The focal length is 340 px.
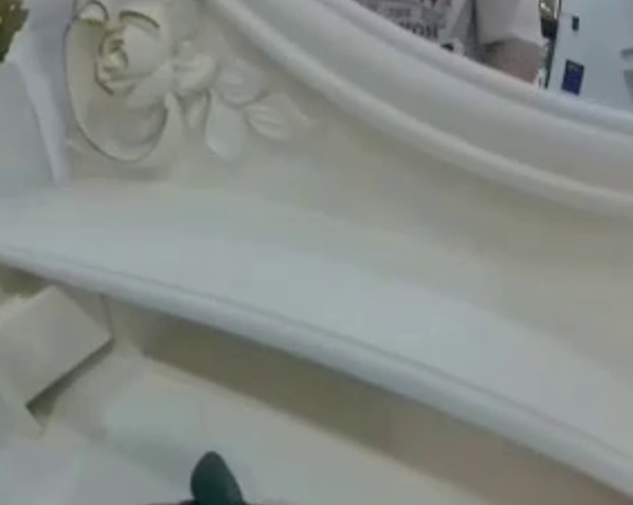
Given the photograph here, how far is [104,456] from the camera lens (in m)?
0.134

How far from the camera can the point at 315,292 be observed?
141 mm

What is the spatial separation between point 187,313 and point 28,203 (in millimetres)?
210

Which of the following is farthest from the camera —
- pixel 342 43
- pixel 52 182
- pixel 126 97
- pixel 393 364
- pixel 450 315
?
pixel 52 182

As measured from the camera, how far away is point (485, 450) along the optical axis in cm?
18.7

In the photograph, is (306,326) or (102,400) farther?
(102,400)

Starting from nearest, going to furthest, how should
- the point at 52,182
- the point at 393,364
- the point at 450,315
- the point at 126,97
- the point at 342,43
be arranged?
the point at 393,364, the point at 450,315, the point at 342,43, the point at 126,97, the point at 52,182

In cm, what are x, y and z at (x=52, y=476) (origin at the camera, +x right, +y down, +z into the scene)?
(-13.4, 11.3, 11.4)

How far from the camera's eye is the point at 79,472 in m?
0.121

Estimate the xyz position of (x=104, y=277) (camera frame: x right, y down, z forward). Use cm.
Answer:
(-9.6, 0.8, 13.6)

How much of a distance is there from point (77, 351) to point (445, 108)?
24.5cm

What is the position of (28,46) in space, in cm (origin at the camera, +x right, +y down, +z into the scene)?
(-29.9, -26.1, 28.5)

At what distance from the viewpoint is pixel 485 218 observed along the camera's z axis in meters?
0.191

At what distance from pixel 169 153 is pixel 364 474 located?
252mm

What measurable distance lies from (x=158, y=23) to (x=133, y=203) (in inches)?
4.91

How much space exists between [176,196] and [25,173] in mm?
176

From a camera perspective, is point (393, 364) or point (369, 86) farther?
point (369, 86)

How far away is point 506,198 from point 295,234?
0.376 ft

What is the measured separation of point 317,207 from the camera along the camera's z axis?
22.6 centimetres

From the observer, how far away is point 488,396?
10.8 centimetres

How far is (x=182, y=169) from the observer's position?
247 millimetres

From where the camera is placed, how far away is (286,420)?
0.595 ft

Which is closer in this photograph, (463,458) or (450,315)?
(450,315)
